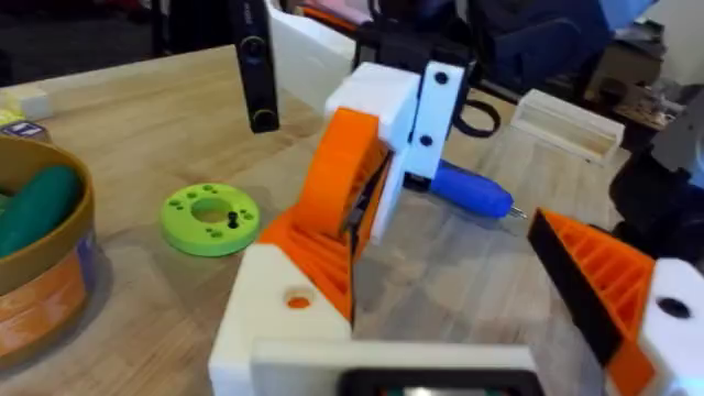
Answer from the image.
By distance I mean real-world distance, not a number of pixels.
what is distance between the spot at (128, 230) and the spot at (146, 108)
24.2 cm
When you look at this picture and think about how far things are from the camera, which would you say is nearer, the spot at (65, 338) or the spot at (128, 230)?
the spot at (65, 338)
Let me know the depth of the spot at (584, 209).
57.8 cm
The spot at (451, 216) is how far from the camera?
49.0 cm
